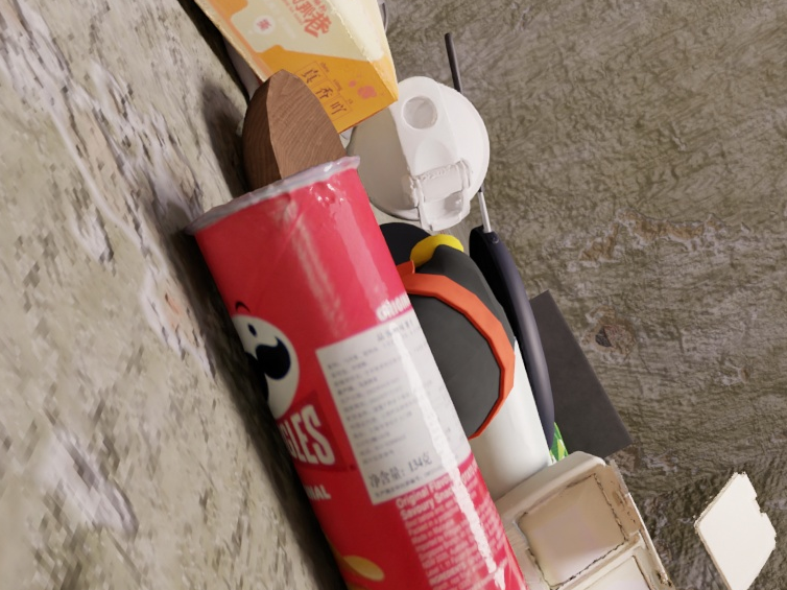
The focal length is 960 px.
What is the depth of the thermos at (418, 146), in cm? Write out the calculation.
Edge pixels: (450, 86), (389, 215)
Actual size across the line of sight ≈ 10.7 cm
Apparent size = sqrt((450 - 389)^2 + (215 - 86)^2) = 143 px
Depth = focal length * actual size / apparent size = 960 * 10.7 / 143 = 71.8 cm
